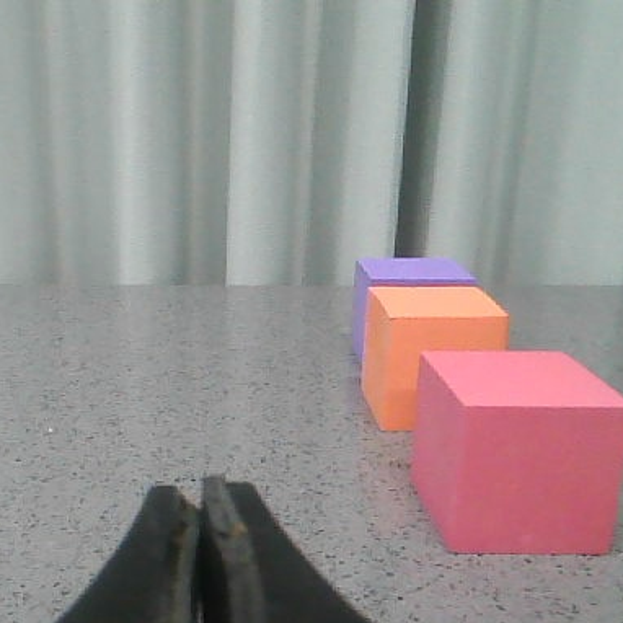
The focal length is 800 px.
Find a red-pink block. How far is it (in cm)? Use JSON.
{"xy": [524, 433], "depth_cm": 28.8}
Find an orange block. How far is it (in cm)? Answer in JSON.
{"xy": [415, 318], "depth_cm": 39.1}
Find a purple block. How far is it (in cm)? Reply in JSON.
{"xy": [371, 269], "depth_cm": 50.1}
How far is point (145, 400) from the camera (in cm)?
45.1
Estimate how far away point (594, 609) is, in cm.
27.2
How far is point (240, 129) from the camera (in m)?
0.677
